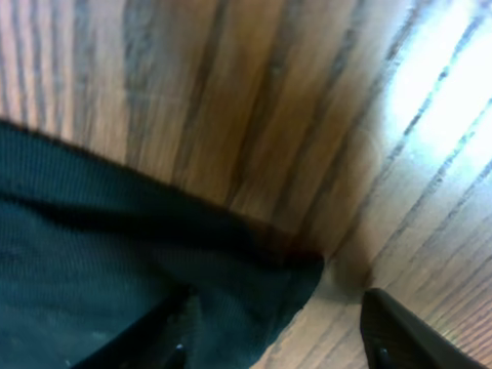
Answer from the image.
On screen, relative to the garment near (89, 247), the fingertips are lower.
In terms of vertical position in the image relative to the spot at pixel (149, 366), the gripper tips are further up.
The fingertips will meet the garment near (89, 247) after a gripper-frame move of 47 mm left, 22 mm up and 4 mm back.
